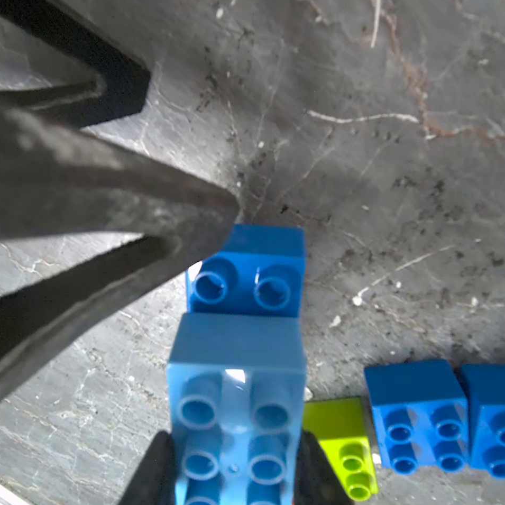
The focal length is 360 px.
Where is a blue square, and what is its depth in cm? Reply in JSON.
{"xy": [415, 395], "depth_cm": 12.9}
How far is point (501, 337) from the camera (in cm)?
13.2
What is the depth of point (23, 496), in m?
0.223
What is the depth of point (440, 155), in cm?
10.9
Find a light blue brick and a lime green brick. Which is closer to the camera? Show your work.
Light blue brick: pixel (236, 366), depth ≈ 8.4 cm
Lime green brick: pixel (334, 419), depth ≈ 14.7 cm
Comparison: 8.4 < 14.7
Answer: light blue brick
